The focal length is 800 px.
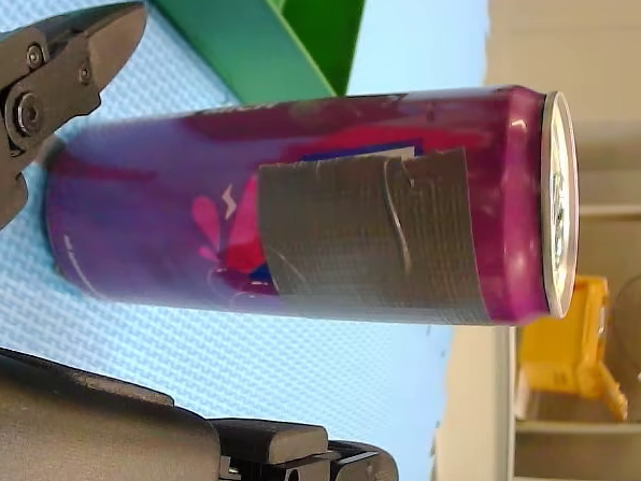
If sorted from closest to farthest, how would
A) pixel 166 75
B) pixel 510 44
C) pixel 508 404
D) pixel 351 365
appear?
pixel 166 75 < pixel 351 365 < pixel 508 404 < pixel 510 44

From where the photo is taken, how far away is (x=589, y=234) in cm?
225.4

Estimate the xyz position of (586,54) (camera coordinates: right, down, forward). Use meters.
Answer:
(0.839, -0.574, 2.235)

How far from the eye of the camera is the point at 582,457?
2086mm

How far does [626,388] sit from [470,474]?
561 mm

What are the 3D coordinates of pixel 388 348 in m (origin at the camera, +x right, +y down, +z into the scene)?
(0.056, 0.089, 0.638)

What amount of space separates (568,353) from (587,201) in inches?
26.11

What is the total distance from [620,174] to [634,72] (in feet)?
1.204

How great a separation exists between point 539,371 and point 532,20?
1.122 meters

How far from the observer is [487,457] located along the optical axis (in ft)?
6.203

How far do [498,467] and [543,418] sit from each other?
1.186 ft

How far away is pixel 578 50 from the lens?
7.386 feet

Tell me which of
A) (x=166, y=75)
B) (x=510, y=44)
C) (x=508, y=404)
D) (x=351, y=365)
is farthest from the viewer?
(x=510, y=44)

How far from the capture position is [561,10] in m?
2.286

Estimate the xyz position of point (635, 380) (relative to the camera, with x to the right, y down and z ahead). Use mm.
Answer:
(937, 427, 2068)

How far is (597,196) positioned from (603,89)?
35.9 cm

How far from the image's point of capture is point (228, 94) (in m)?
0.387

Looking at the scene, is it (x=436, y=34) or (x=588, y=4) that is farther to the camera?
(x=588, y=4)

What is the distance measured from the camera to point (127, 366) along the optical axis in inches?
13.80

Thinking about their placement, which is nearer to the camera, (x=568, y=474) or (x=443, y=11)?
(x=443, y=11)

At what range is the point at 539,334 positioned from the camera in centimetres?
195.5

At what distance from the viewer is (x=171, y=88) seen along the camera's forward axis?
347 mm

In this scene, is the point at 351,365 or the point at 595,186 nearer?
the point at 351,365
